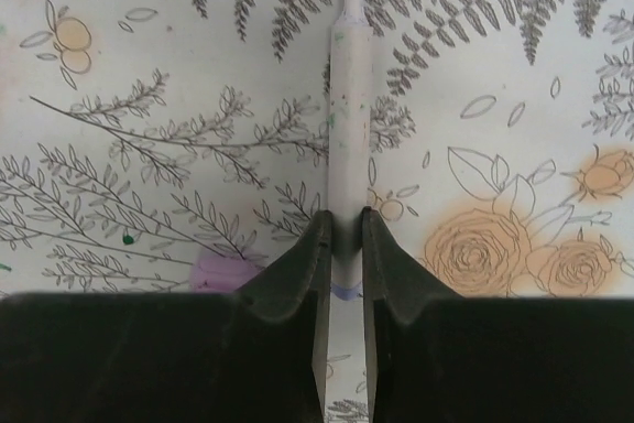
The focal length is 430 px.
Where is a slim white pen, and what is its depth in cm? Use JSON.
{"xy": [350, 45], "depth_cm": 12.9}
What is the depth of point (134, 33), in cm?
13.0
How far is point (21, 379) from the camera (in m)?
0.031
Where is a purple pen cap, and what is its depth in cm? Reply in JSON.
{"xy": [216, 273], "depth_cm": 14.4}
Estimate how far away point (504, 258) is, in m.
0.162
